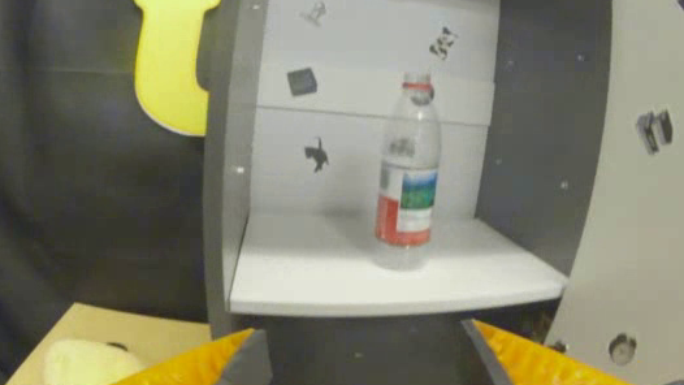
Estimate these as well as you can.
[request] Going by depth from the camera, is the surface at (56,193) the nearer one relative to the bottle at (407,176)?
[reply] no
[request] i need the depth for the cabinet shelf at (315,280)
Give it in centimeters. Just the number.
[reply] 42.2
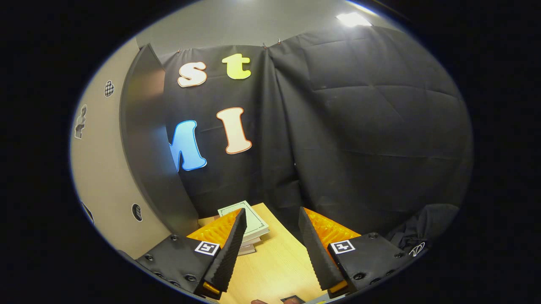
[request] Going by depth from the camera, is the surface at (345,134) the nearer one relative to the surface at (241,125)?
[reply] yes
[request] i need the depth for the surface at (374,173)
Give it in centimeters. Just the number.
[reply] 47.8
